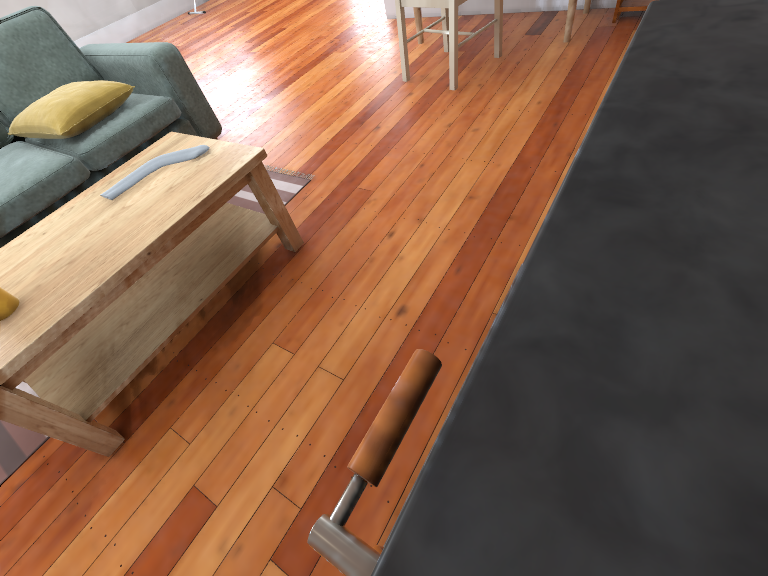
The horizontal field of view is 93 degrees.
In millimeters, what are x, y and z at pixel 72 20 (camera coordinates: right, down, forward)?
(-3700, -3177, 4342)

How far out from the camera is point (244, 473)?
0.99 m

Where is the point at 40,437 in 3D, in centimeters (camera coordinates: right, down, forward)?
(-111.5, 48.5, 118.7)

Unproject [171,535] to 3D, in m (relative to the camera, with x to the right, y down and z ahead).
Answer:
(-0.539, 0.627, 0.927)

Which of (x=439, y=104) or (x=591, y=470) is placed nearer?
(x=591, y=470)

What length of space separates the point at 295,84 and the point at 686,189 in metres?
2.95

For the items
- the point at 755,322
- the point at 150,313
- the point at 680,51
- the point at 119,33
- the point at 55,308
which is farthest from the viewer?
the point at 119,33

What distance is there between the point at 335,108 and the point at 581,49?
1475 mm

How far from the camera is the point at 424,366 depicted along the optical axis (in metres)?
0.25

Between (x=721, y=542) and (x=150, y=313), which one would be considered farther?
(x=150, y=313)

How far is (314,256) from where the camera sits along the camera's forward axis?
147.0 centimetres

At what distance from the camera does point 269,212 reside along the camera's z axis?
1361 mm

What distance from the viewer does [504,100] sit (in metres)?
1.93

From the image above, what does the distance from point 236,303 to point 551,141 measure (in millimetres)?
1506

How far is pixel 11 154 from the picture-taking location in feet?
5.38

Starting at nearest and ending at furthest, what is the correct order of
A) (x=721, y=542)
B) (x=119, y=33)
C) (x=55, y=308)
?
(x=721, y=542) < (x=55, y=308) < (x=119, y=33)

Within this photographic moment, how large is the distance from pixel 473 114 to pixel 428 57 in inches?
35.33

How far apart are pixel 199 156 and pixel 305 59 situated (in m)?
2.20

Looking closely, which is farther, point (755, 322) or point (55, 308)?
point (55, 308)

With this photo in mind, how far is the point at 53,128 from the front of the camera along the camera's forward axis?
1522 mm

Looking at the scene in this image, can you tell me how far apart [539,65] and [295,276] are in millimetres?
1865

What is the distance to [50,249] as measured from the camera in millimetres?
1082

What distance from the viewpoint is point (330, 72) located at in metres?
2.68
